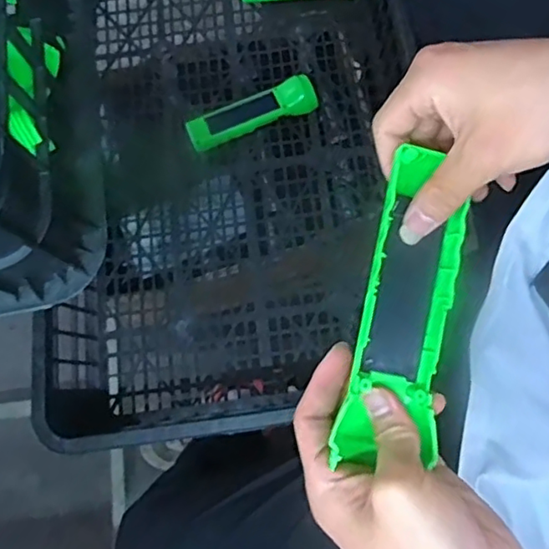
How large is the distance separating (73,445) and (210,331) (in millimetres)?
196

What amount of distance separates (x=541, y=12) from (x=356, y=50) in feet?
0.857

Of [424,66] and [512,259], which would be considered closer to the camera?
[424,66]

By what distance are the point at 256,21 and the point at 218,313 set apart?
1.318 ft

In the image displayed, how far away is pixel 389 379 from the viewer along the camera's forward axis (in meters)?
0.304

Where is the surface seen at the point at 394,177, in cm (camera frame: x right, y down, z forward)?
(6.1, -5.0, 29.2)

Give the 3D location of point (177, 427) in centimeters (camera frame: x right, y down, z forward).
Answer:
(-8.6, 13.3, 55.0)

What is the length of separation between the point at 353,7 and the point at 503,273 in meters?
0.477

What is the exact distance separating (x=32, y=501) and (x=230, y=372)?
2.210ft

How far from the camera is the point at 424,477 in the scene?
0.872 feet

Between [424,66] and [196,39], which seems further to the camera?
[196,39]

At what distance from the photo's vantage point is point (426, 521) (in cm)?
25.6

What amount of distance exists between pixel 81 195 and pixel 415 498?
0.250 meters

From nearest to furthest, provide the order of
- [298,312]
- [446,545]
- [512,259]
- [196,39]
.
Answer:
[446,545]
[512,259]
[298,312]
[196,39]

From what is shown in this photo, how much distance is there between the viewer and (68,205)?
0.351m

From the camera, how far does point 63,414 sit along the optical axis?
57.3 cm

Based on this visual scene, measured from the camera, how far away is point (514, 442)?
16.60 inches

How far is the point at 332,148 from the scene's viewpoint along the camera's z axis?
2.385 feet

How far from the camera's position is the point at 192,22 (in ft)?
2.554

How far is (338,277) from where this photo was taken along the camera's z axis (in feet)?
2.288

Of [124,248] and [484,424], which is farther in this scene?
[124,248]

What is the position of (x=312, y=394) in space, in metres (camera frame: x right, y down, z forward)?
(0.020, 0.060, 0.311)

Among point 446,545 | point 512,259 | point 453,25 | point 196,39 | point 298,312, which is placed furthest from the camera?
point 196,39
